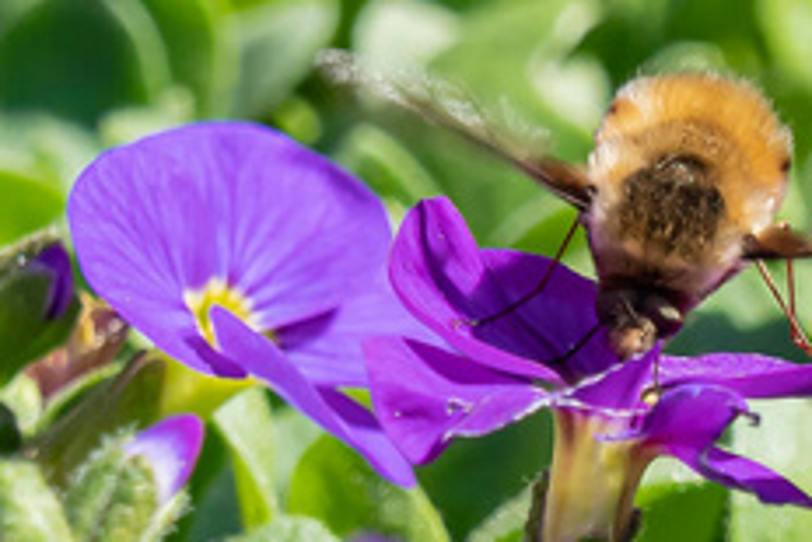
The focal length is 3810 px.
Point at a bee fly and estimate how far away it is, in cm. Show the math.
Location: (649, 190)
Endpoints: (320, 64), (810, 253)
Span in the image = √((810 - 320)² + (253 - 64)²) = 525 px
True span ≈ 1.9 cm
Distance from the camera = focal length × true span / span in the image = 3810 × 1.9 / 525 = 13.8 cm
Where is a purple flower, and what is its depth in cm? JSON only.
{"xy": [551, 365], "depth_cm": 13.2}
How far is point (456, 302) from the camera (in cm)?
13.0
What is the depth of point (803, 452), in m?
0.15
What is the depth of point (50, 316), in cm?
13.4
